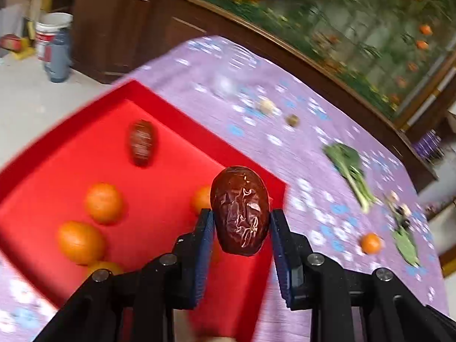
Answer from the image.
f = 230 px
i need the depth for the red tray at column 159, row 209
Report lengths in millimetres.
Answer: 203 millimetres
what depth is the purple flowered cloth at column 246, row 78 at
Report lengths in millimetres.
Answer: 519 millimetres
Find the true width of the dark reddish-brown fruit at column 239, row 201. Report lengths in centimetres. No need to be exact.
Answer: 3 centimetres
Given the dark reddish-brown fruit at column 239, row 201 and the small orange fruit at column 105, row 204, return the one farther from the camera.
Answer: the small orange fruit
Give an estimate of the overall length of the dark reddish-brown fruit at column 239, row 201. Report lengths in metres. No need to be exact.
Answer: 0.05 metres
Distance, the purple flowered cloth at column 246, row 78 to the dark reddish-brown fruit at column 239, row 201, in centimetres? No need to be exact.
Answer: 45 centimetres
